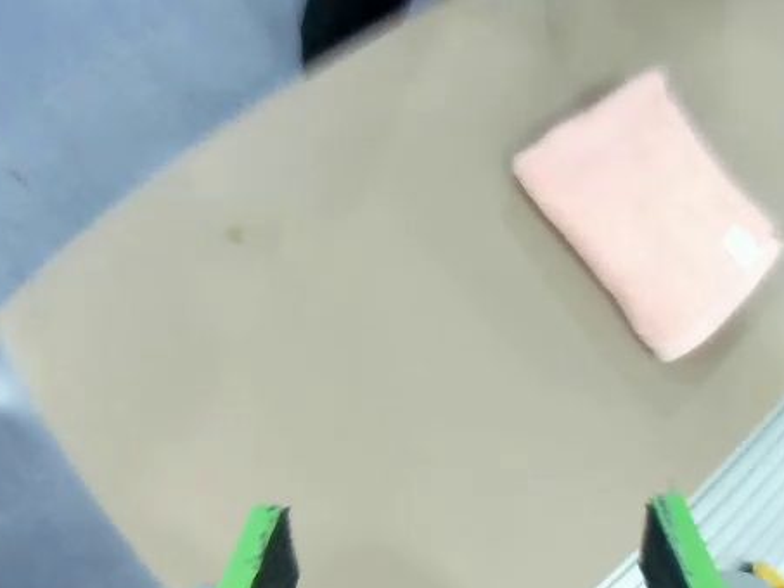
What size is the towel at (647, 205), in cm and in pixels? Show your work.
Actual span ≈ 24.8 cm
Opposite edges: (580, 114), (729, 314)
Span in the image = √((729 − 580)² + (314 − 114)²) = 249 px
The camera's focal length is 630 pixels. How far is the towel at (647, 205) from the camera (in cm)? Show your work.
Distance = focal length × actual span / span in the image = 630 × 24.8 / 249 = 62.7 cm
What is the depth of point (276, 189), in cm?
57.5
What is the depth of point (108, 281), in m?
0.532
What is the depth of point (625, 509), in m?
0.620
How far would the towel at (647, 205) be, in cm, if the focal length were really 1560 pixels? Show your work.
Distance = focal length × actual span / span in the image = 1560 × 24.8 / 249 = 155.4 cm
